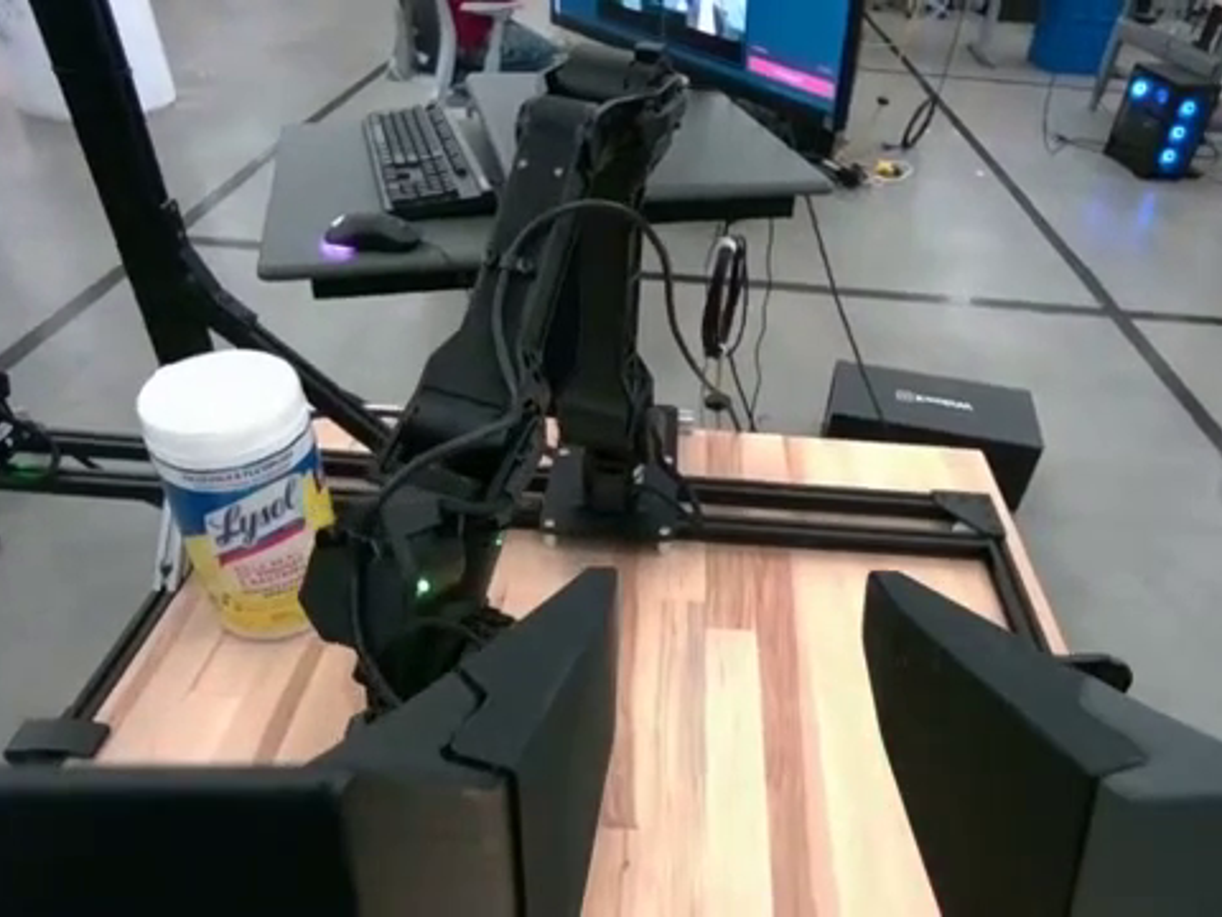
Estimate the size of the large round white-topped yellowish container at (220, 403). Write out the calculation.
True size ≈ 22.7 cm
Edges: (203, 354), (295, 632)
Size in the image = √((295 − 203)² + (632 − 354)²) = 293 px
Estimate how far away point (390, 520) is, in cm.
41.4
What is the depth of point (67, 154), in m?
3.618
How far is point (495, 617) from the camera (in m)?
0.526
